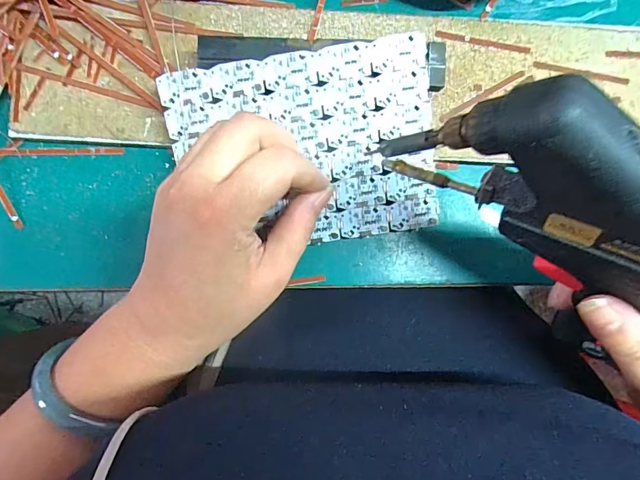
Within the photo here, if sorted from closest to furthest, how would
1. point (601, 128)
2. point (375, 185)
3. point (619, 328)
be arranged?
point (601, 128) < point (619, 328) < point (375, 185)

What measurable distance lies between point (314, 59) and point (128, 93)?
0.382 feet

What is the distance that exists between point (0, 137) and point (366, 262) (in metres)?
0.241

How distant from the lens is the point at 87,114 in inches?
9.76

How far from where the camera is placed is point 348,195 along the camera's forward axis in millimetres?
242

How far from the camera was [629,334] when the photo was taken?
0.169 m

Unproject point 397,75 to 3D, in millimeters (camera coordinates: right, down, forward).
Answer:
(43, -91, 226)

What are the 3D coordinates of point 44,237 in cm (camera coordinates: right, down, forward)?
(-17.2, -0.2, 25.6)

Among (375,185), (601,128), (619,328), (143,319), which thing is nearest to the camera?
(601,128)

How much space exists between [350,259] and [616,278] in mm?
138

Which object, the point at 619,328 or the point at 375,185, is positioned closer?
the point at 619,328

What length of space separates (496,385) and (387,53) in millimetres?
192

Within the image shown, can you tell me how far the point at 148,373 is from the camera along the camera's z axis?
0.198m

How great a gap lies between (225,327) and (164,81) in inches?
5.43

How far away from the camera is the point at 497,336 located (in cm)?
25.1

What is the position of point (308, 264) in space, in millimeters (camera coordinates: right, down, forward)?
(-7, 15, 252)

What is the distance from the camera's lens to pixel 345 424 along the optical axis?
210 millimetres

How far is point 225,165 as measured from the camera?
18.4 centimetres

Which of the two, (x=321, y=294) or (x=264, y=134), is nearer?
(x=264, y=134)

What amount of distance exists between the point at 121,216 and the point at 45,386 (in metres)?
0.103

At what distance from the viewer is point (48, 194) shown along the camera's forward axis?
0.257 metres

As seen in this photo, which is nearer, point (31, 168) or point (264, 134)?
point (264, 134)

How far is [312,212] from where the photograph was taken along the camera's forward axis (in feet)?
0.722
